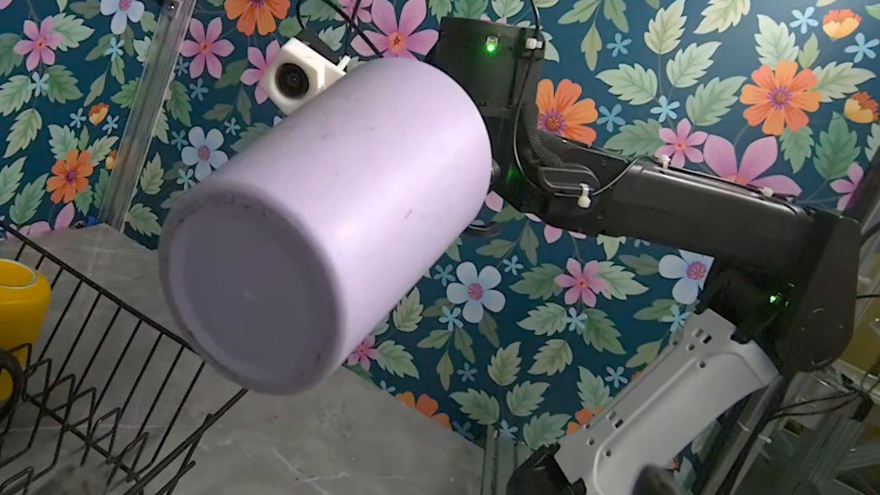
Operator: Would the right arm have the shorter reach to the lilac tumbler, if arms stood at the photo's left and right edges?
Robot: no
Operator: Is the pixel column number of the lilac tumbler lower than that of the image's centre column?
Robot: yes
